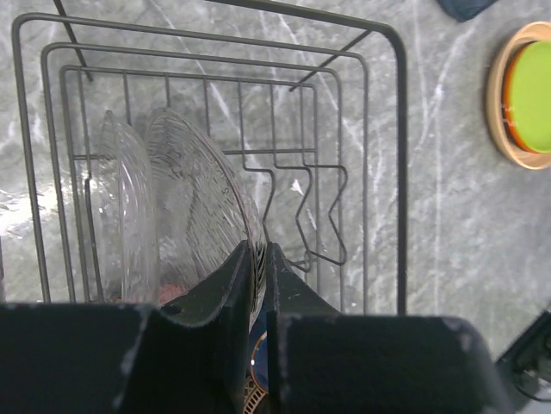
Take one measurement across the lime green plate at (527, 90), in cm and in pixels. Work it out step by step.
Real size ≈ 13.5 cm
Edge pixels: (527, 46), (527, 149)
Size in pixels = 149 - 46 = 103 px
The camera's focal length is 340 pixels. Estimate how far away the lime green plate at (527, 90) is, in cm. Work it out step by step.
Distance = focal length × real size / size in pixels = 340 × 13.5 / 103 = 44.6 cm
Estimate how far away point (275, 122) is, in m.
0.329
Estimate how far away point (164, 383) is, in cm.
4.7
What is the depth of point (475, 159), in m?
0.463
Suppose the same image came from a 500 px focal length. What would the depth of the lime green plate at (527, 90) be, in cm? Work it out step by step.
Distance = focal length × real size / size in pixels = 500 × 13.5 / 103 = 65.5 cm
